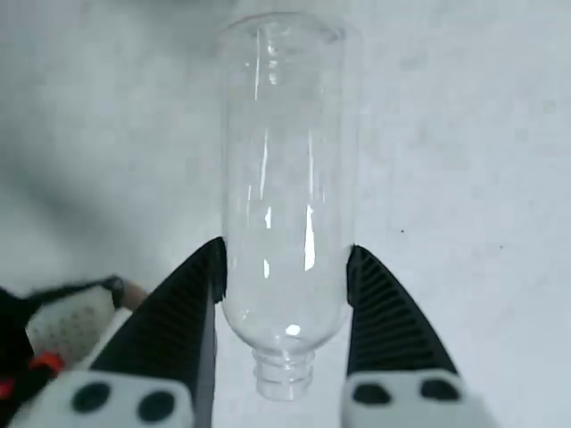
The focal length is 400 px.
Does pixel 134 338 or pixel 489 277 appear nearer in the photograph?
pixel 134 338

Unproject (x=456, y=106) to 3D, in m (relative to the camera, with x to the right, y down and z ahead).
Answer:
(0.080, -0.053, 0.198)

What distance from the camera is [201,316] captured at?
3.87 inches

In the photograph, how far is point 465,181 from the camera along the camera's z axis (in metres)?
0.21

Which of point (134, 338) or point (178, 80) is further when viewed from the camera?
point (178, 80)

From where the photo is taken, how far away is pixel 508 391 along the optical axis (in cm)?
26.9

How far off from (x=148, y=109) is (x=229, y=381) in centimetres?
18.3

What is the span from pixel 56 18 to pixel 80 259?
0.13 m

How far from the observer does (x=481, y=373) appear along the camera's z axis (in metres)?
0.27

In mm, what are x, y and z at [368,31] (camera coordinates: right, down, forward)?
(34, -84, 185)

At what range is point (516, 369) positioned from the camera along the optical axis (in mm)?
261

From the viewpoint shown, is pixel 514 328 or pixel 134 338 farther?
pixel 514 328

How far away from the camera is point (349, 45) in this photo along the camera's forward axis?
18.7 centimetres

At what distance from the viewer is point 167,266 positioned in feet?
0.77

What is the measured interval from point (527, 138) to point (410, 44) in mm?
77

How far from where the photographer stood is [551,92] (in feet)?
0.63

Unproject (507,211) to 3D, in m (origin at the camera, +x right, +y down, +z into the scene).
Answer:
(0.115, -0.001, 0.218)

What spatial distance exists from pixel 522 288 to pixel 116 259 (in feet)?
0.78

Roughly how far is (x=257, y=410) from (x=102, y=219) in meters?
0.17

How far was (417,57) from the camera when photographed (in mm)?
189

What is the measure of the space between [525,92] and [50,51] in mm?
224
